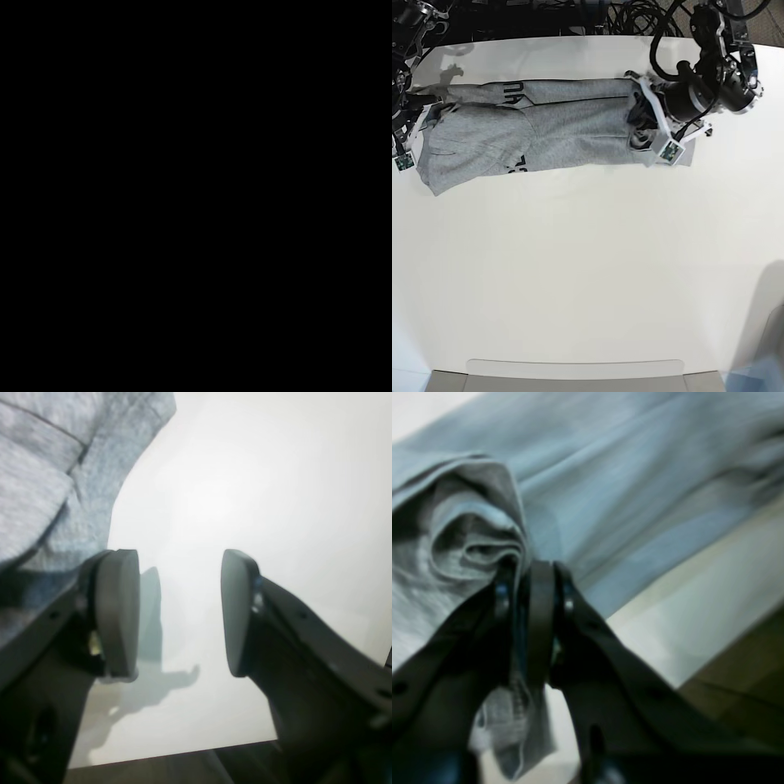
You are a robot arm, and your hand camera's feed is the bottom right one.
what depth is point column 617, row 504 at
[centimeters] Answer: 17.3 cm
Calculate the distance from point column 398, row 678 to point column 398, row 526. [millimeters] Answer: 94 mm
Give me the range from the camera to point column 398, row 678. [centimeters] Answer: 5.8 cm
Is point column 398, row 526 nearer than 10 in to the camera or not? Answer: yep
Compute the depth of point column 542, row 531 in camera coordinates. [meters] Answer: 0.158 m
